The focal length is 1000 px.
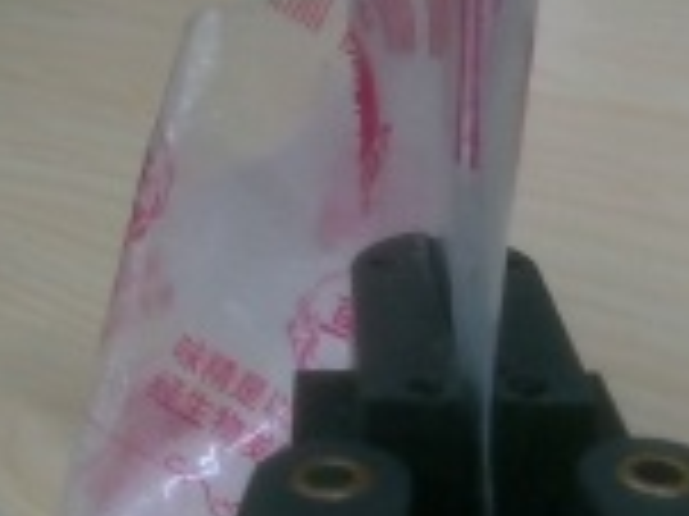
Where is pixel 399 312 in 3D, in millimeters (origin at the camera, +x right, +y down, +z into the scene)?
(5, 5, 93)

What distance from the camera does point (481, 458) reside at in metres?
0.081

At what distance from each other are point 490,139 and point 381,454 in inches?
1.14

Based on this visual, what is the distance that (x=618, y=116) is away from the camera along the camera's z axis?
14.46 inches

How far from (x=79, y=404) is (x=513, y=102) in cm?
24.3

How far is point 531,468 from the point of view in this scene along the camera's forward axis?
7.7 centimetres

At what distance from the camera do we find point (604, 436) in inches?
3.07

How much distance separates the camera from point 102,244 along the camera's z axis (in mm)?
368

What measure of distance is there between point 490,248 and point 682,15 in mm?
372

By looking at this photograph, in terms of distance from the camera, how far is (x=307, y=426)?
3.34 inches

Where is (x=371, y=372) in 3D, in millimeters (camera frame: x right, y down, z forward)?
(2, 9, 82)

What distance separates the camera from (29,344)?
0.329 m

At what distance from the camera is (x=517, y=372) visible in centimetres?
8.2

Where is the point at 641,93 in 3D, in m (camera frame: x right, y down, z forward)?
(0.113, -0.063, 0.378)

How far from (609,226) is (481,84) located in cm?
24.3

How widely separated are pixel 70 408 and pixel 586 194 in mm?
180

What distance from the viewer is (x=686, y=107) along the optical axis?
14.34 inches
